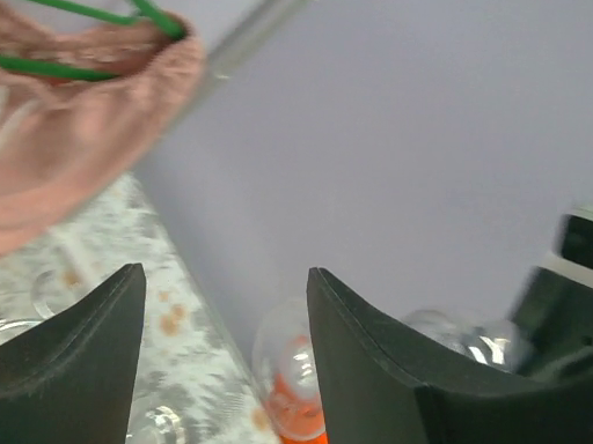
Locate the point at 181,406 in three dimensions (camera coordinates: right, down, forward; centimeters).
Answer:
(-18.0, 28.7, 76.2)

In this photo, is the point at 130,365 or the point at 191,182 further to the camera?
the point at 191,182

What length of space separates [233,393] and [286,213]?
33.4 cm

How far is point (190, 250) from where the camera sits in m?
0.980

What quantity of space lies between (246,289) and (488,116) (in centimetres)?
51.9

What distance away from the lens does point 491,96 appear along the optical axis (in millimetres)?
765

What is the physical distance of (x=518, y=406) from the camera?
4.7 centimetres

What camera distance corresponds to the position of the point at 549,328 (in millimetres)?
376

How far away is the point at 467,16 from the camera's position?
759 millimetres

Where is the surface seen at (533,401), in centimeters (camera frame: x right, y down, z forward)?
(2.0, 1.6, 4.6)

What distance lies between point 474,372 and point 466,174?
76.2 cm

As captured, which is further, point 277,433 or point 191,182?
point 191,182

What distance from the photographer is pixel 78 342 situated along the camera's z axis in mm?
84

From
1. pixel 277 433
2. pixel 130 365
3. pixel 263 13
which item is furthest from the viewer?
pixel 277 433

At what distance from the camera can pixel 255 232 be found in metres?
0.946

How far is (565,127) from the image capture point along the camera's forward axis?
2.417ft

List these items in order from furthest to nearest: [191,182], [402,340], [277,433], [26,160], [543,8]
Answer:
1. [191,182]
2. [277,433]
3. [543,8]
4. [26,160]
5. [402,340]

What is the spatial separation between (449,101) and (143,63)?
0.516m

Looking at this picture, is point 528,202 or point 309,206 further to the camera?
point 309,206

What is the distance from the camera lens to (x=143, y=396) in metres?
0.712

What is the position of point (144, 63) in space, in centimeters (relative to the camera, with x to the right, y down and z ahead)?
(-13.6, -14.2, 42.8)

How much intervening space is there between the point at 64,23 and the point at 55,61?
3.1 centimetres

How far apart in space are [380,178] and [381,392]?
0.783 metres
